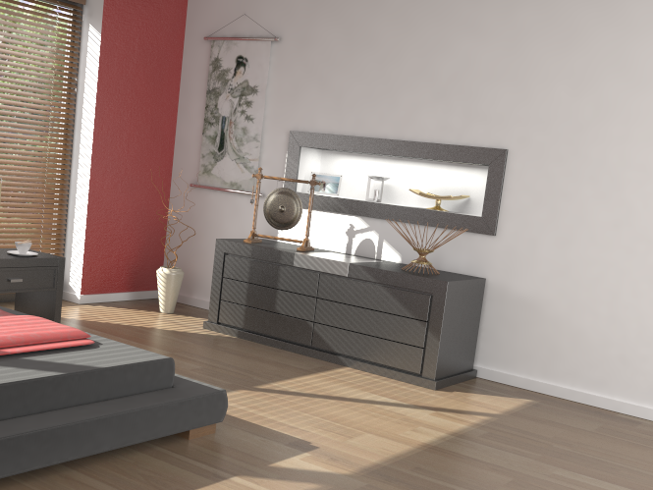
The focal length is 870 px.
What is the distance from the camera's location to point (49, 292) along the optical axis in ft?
17.4

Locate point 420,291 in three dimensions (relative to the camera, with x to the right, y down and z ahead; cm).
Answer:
(53, 26, 489)

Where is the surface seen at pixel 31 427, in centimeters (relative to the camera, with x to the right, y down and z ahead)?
(-97, 60, 281)

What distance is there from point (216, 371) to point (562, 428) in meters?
1.80

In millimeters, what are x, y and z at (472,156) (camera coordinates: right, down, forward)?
(876, -527, 5277)

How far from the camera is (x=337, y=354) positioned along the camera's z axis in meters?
5.18

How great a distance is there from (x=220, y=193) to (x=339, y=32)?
1.47 m

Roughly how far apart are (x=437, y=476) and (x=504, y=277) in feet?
6.70

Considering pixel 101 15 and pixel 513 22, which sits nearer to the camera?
pixel 513 22

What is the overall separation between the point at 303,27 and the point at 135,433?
3.62 metres

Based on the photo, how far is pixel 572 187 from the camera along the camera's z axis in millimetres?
4952

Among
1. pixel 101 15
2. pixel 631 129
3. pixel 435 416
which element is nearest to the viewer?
pixel 435 416

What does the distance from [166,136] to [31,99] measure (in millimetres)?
1109

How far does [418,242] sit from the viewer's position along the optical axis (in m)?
5.50

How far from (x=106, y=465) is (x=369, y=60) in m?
3.47

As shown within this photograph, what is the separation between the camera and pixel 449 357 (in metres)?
4.93

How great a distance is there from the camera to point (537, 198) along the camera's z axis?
507cm

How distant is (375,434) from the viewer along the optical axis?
12.6ft

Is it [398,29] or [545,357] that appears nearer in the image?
[545,357]

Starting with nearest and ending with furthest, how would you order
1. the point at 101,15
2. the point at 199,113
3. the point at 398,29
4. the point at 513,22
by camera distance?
the point at 513,22 → the point at 398,29 → the point at 101,15 → the point at 199,113

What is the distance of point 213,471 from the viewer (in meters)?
3.13

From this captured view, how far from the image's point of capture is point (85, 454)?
298 cm

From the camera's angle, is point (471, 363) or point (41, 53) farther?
point (41, 53)
